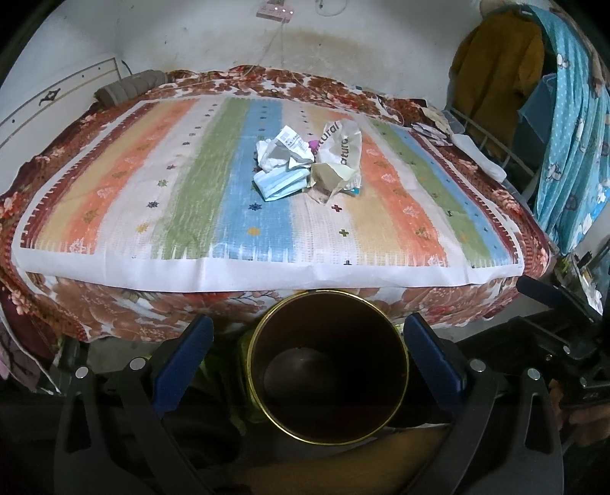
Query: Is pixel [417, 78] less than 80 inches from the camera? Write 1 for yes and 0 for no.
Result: 1
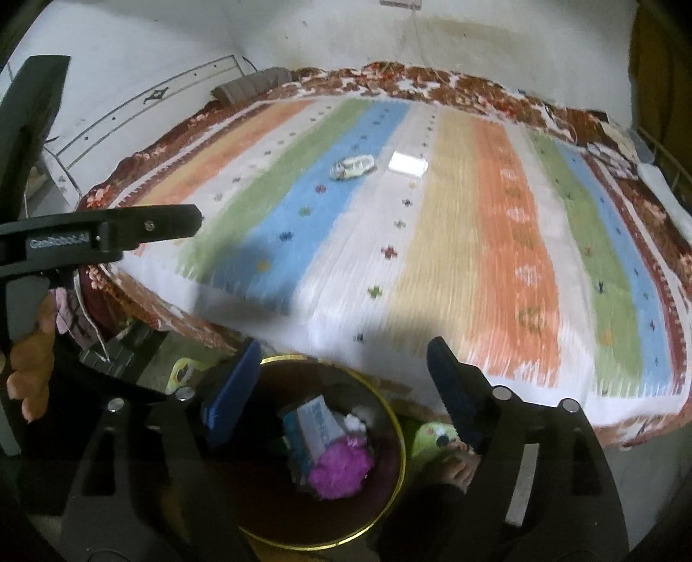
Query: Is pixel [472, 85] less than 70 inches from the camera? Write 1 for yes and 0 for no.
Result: 1
